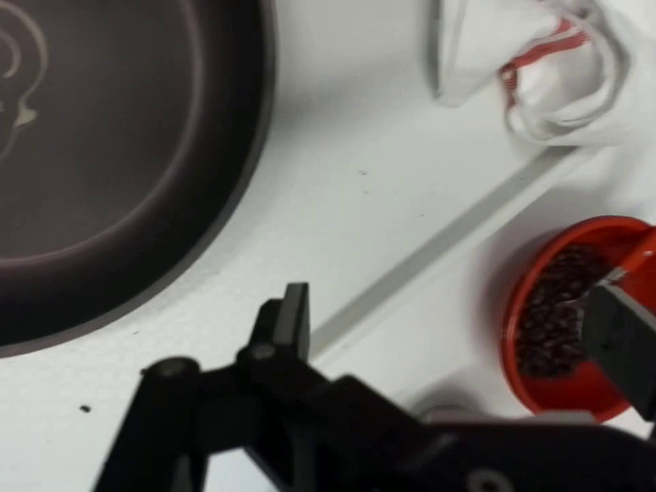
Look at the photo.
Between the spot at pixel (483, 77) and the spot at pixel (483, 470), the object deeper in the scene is the spot at pixel (483, 77).
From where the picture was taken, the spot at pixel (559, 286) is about 38.6 cm away.
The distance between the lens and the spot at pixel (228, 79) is 30.6 cm.
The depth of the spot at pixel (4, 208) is 30.1 cm.
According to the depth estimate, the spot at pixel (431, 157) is 36.8 cm from the camera.
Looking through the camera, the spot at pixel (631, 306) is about 13.5 cm away.
